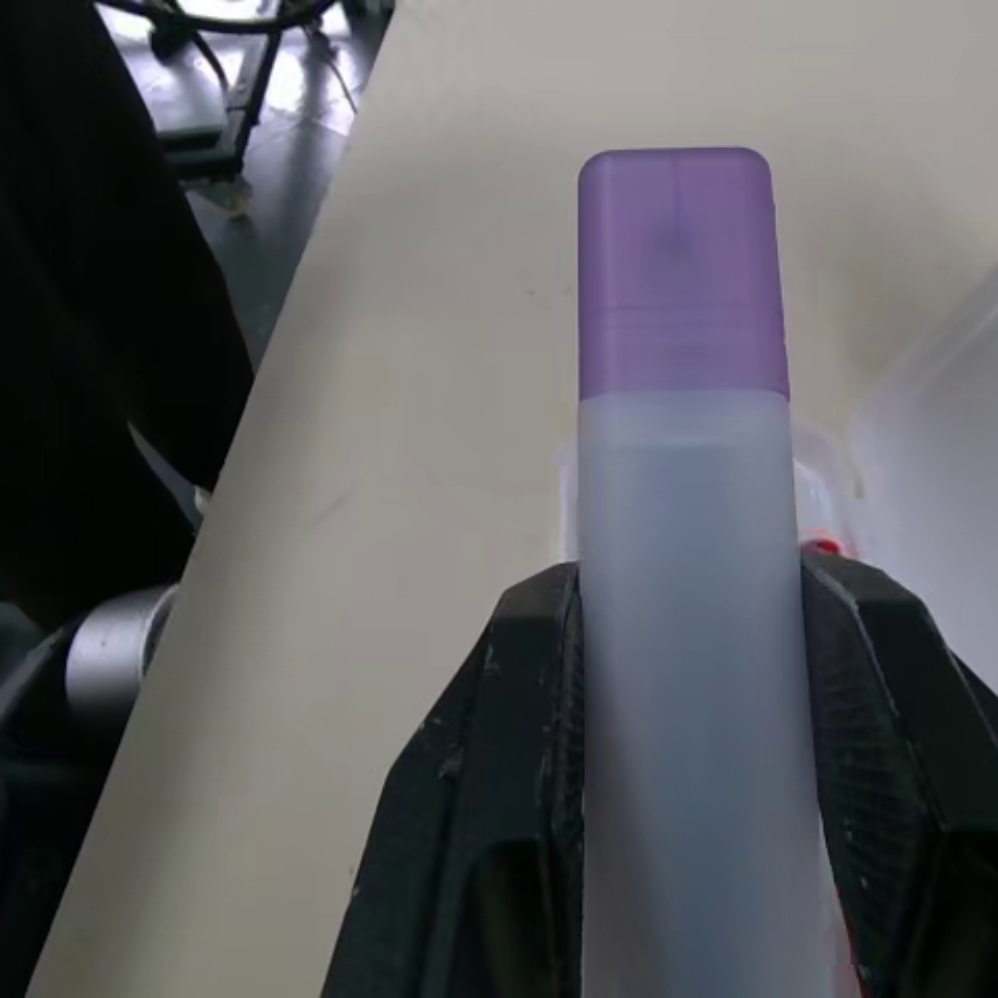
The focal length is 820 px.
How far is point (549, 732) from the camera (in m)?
0.065
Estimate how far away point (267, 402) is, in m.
0.328
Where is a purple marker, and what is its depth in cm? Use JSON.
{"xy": [703, 868], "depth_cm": 8.1}
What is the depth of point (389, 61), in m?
0.488
